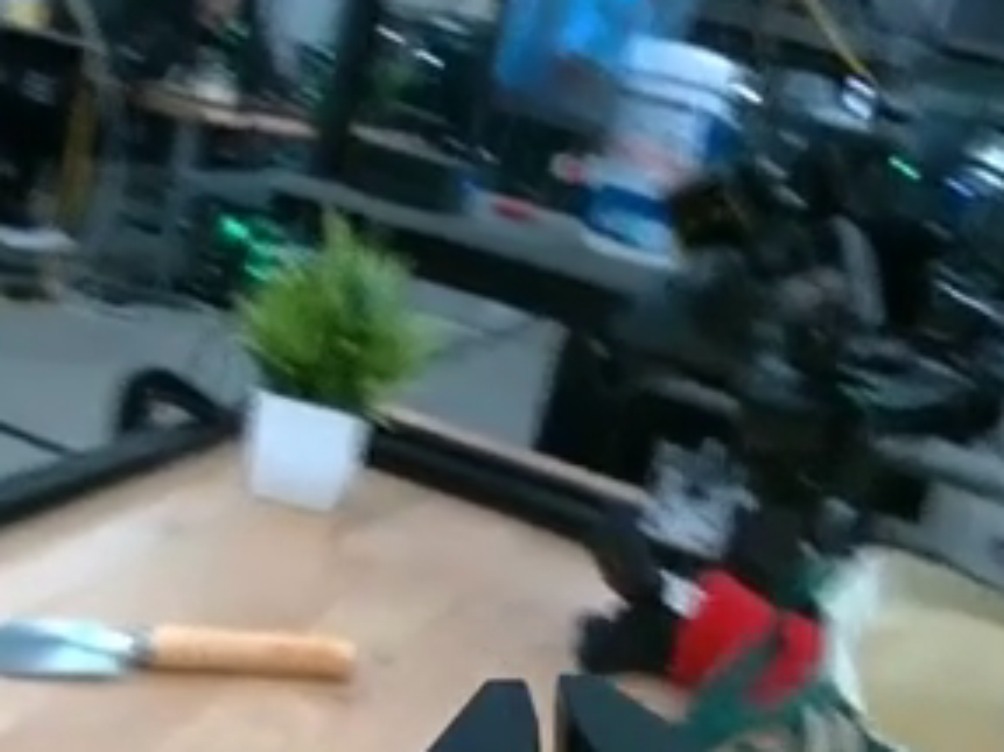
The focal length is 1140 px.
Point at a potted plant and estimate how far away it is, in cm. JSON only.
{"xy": [337, 348], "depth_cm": 66.1}
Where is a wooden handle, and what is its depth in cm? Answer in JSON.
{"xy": [190, 648], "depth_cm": 48.3}
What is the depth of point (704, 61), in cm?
111.7
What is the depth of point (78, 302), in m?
4.57
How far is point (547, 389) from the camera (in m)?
1.15
